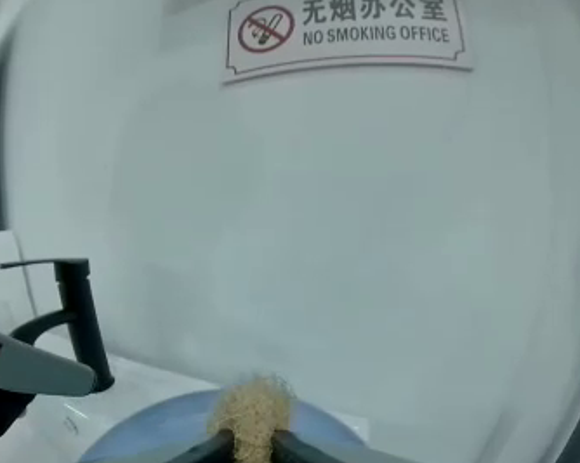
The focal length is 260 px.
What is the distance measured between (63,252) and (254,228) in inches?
15.29

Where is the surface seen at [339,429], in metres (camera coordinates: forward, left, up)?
(0.197, -0.052, -0.178)

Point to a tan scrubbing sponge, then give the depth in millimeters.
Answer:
(252, 456), 78 millimeters

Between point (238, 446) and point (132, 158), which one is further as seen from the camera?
point (132, 158)

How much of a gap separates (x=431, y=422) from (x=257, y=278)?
0.873ft

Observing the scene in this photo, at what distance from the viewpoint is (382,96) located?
0.251m

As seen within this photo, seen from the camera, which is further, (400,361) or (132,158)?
(132,158)

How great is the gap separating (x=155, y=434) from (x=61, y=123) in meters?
0.532

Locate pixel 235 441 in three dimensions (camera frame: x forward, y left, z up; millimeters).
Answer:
(81, 20, -83)

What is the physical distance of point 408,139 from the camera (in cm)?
24.6

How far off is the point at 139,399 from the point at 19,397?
18.1 centimetres

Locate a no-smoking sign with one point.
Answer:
[344,26]

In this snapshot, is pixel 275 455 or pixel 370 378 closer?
pixel 275 455

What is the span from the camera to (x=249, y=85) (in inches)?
11.30

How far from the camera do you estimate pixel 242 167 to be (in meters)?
0.293

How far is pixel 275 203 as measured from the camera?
28.4 cm

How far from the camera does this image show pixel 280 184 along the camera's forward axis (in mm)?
282

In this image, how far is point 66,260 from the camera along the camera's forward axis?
237mm

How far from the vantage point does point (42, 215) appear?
0.403 meters
